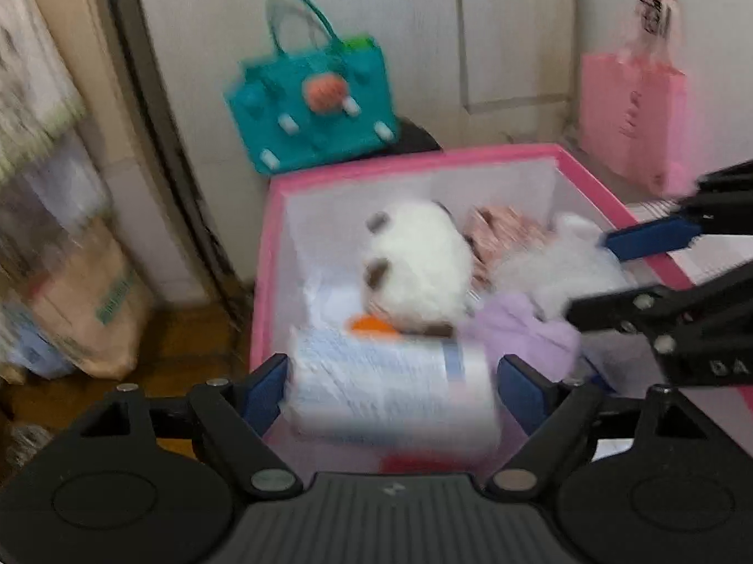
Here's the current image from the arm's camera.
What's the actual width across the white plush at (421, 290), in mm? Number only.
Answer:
67
